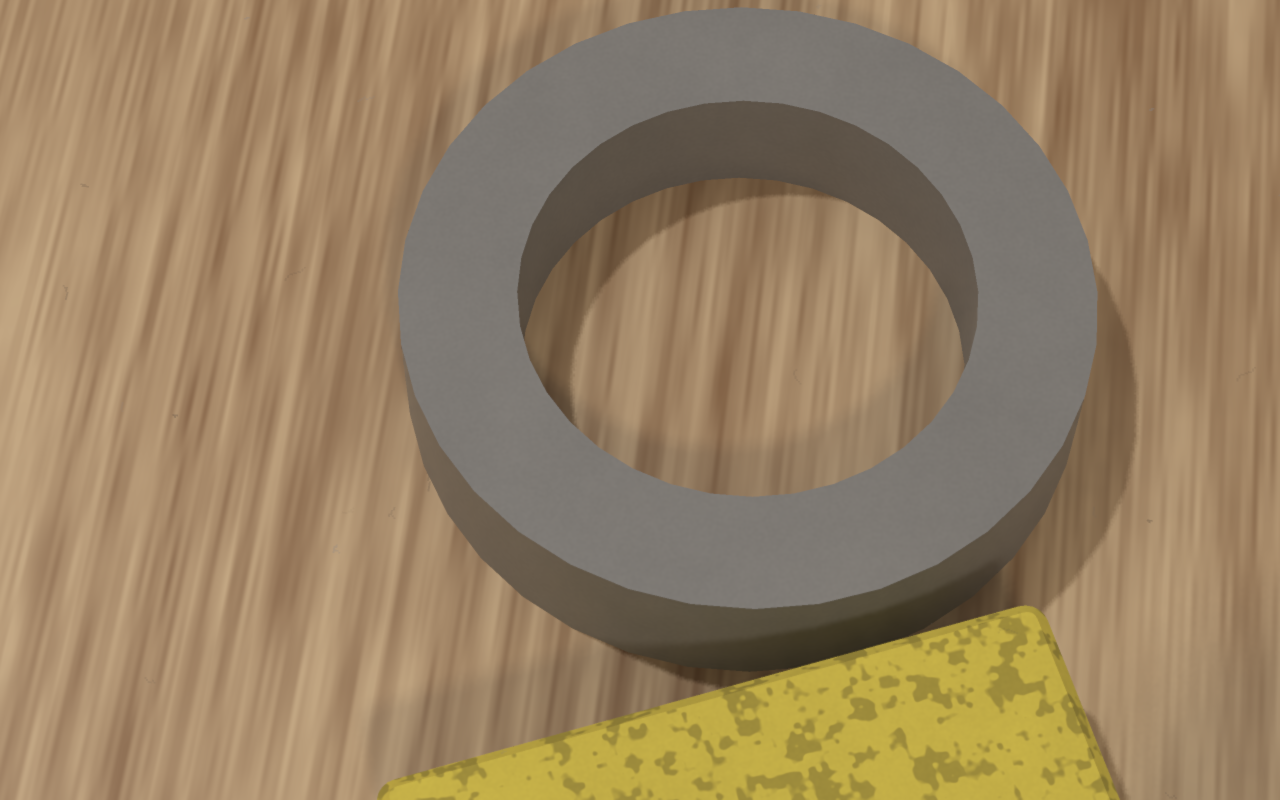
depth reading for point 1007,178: 52 centimetres
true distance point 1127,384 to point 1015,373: 3 centimetres
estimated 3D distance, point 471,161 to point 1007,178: 9 centimetres
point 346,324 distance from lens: 53 centimetres
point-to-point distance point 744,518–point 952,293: 7 centimetres
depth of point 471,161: 52 centimetres
